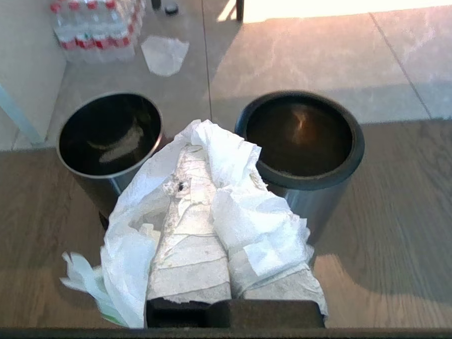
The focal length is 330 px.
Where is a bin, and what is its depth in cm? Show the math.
Location: (305, 131)
Edges: (265, 94), (342, 193)
Size in pixels = sqrt((342 - 265)^2 + (193 - 94)^2) = 125 px
Real size ≈ 21.1 cm
Distance from the camera = focal length * real size / size in pixels = 330 * 21.1 / 125 = 55.7 cm
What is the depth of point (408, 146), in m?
0.847
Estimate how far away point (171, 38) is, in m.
1.199
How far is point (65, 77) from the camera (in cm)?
112.5
